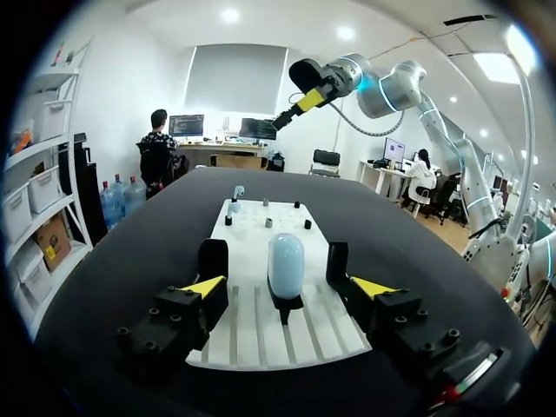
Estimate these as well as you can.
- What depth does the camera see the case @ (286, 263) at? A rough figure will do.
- 123 millimetres
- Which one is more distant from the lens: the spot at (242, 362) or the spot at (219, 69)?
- the spot at (219, 69)
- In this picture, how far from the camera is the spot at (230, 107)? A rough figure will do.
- 2444 millimetres
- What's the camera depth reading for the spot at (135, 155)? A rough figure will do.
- 1741 millimetres
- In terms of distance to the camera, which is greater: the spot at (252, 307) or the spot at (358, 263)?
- the spot at (358, 263)
